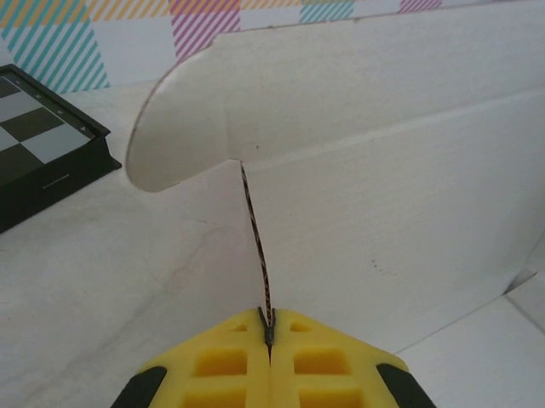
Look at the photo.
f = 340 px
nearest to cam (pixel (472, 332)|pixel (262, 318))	Pixel (262, 318)
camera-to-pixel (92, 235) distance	265 millimeters
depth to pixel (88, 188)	300 millimeters
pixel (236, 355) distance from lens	72 millimeters
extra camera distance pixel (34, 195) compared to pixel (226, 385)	205 millimeters
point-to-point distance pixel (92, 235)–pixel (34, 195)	56 millimeters
